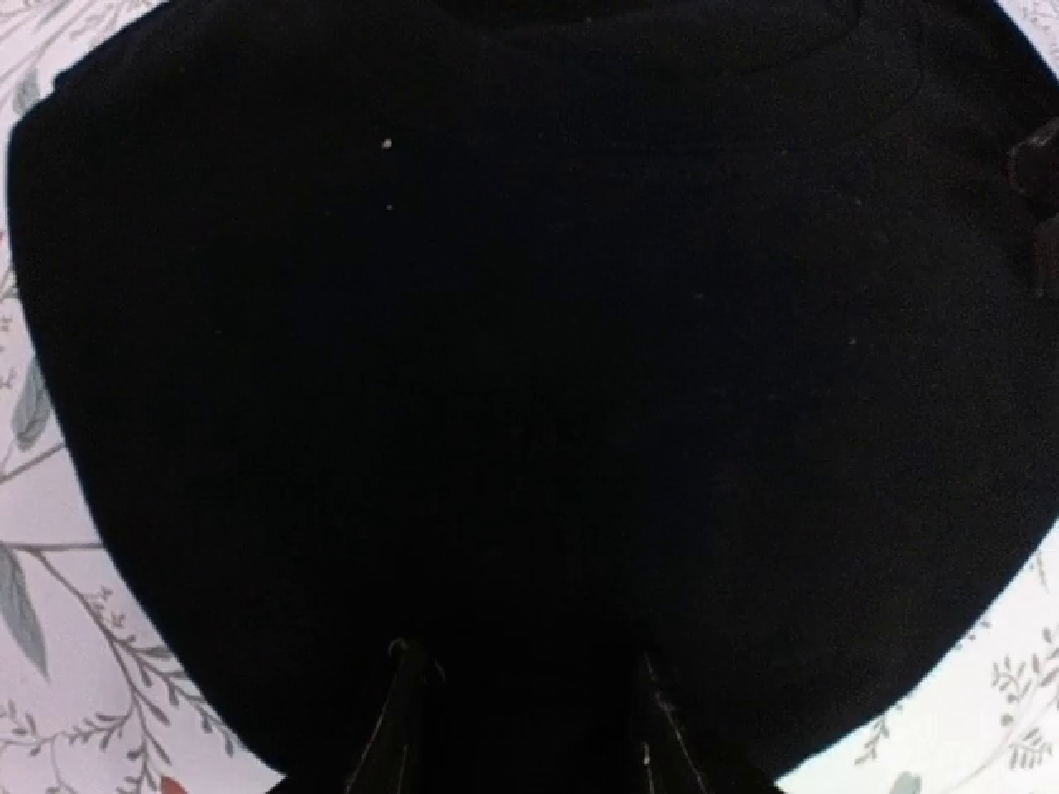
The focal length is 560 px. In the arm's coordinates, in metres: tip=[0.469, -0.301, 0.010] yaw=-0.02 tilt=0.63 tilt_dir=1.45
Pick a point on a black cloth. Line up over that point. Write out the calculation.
Black cloth: pixel (550, 343)
Spot straight below the gripper: (526, 674)
Offset right in the picture ≈ 0.004 m
Offset up in the picture ≈ 0.060 m
Picture right, in the arm's axes = (cos(yaw), sin(yaw)) = (cos(-0.02), sin(-0.02)) = (1.000, -0.020)
Picture up, in the arm's axes = (-sin(yaw), cos(yaw)) = (0.020, 1.000)
Move = offset right × picture right + offset up × picture up = 0.004 × (1.000, -0.020) + 0.060 × (0.020, 1.000) = (0.005, 0.060) m
New position = tip + move = (0.469, -0.301) + (0.005, 0.060) = (0.474, -0.241) m
Distance to move = √(0.005² + 0.060²) = 0.060 m
Already lined up (within 0.02 m)? 0.060 ≥ 0.02, so no
